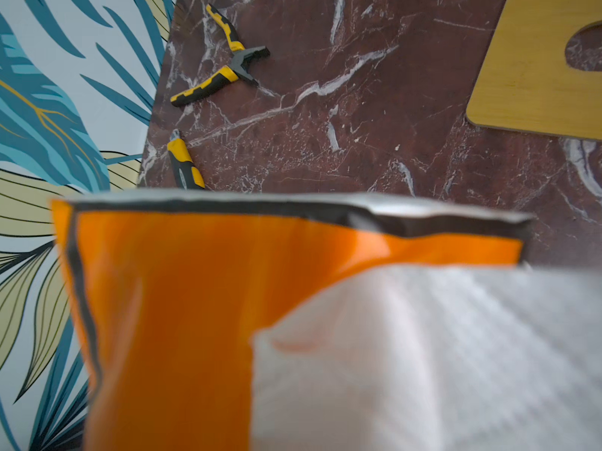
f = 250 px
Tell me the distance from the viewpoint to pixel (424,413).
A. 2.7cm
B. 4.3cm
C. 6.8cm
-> C. 6.8cm
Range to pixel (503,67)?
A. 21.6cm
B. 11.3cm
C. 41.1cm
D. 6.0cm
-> A. 21.6cm
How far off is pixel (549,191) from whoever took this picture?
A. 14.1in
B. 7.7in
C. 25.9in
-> B. 7.7in
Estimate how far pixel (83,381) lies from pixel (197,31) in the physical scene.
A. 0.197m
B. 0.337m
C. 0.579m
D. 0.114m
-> C. 0.579m
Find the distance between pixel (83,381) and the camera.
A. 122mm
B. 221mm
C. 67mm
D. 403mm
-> D. 403mm
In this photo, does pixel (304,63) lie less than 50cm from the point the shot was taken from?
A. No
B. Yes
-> B. Yes
